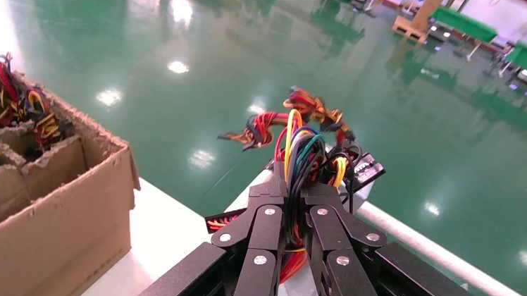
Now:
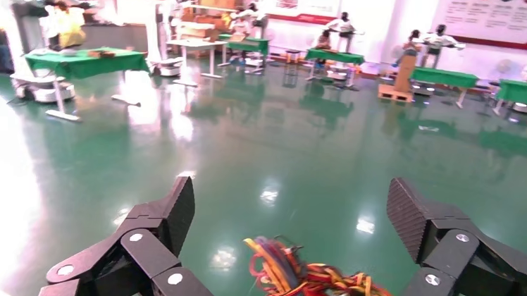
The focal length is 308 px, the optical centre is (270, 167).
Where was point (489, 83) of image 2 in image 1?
[506, 43]
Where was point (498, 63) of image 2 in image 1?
[524, 22]
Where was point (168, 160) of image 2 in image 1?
[164, 42]
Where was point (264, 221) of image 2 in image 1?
hidden
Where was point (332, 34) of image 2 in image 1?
out of view
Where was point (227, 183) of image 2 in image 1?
[223, 78]
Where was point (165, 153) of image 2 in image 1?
[166, 34]
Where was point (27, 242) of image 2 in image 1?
hidden
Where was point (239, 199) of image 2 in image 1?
[232, 95]
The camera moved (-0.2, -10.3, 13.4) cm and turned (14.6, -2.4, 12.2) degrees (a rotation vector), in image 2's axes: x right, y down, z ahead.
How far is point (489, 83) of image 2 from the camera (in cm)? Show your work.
In image 1: (506, 43)
Lens distortion: small
Corrected for the turn = (506, 43) rotated by (-14.6, 2.4, -12.2) degrees = (484, 80)
Disparity in x = 484 - 489 = -5 px, too small to triangulate
Depth by eye: about 545.0 cm
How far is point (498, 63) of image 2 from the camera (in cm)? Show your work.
In image 1: (524, 22)
Lens distortion: small
Corrected for the turn = (524, 22) rotated by (-14.6, 2.4, -12.2) degrees = (493, 59)
Disparity in x = 493 - 498 = -5 px, too small to triangulate
Depth by eye: about 530.8 cm
